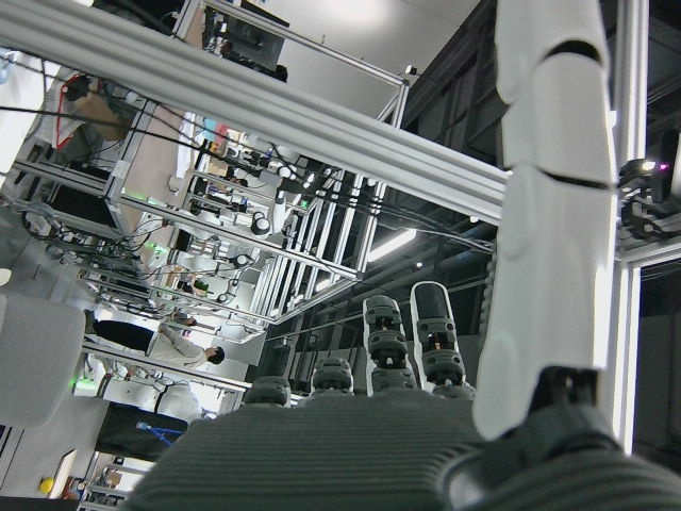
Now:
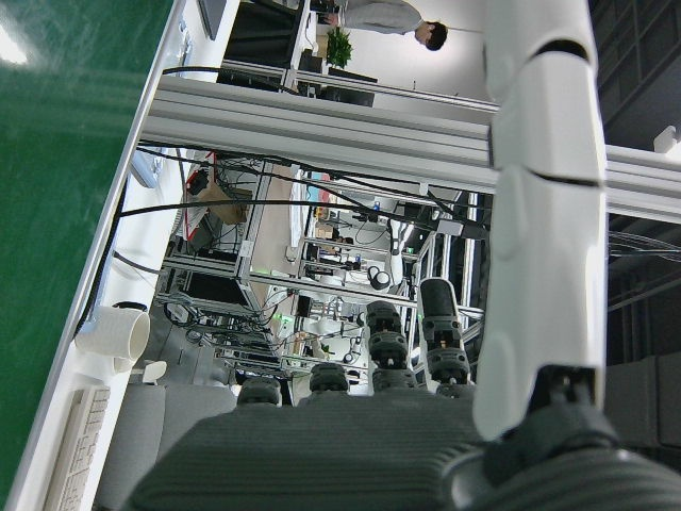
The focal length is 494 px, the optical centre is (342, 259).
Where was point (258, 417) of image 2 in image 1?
on the gripper
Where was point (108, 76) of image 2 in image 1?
out of view
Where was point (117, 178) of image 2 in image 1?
out of view
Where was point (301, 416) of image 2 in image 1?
on the gripper
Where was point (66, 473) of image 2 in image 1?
out of view
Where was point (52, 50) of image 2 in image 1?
out of view
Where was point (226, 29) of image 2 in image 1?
out of view
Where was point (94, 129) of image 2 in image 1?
out of view
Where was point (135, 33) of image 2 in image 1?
out of view
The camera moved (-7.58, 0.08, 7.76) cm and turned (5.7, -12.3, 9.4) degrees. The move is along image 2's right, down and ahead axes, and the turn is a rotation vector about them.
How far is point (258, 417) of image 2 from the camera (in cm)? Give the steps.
Match in image 1: it moves with the camera, so can't triangulate
Depth ≈ 11.2 cm
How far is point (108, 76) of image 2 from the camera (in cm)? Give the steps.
Match in image 1: out of view, so can't triangulate
Depth ≈ 26.9 cm
